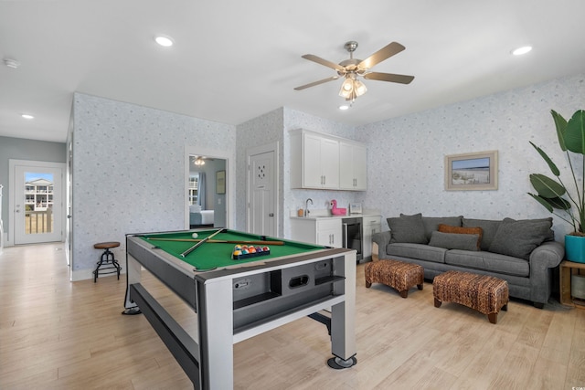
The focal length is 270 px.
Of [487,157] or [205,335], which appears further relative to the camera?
[487,157]

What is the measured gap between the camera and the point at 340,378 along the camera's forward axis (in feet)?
5.65

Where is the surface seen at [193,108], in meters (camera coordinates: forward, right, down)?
(4.42, -1.64, -1.43)

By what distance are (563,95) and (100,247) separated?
6.40 m

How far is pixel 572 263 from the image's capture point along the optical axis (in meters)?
2.81

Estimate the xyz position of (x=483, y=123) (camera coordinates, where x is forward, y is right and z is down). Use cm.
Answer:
(397, 283, -106)

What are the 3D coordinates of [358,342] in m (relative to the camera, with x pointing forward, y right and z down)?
(2.16, 0.53, 1.19)

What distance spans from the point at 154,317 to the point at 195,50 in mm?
2471

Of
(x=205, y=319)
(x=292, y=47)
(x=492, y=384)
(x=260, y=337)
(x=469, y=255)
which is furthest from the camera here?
(x=469, y=255)

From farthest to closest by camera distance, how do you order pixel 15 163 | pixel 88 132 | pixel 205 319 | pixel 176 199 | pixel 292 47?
pixel 15 163
pixel 176 199
pixel 88 132
pixel 292 47
pixel 205 319

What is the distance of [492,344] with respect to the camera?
212 cm

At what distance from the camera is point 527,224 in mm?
3119

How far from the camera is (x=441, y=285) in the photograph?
9.14ft

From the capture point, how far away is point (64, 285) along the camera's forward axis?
362 centimetres

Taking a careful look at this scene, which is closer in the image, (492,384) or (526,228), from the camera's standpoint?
(492,384)

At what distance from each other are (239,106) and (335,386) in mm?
3901

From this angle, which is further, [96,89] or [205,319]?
[96,89]

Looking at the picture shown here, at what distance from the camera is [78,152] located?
3826mm

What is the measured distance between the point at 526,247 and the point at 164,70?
4582mm

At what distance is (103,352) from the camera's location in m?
2.04

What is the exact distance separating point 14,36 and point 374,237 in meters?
4.73

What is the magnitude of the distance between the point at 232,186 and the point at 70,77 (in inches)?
114

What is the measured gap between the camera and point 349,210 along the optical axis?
17.5 ft
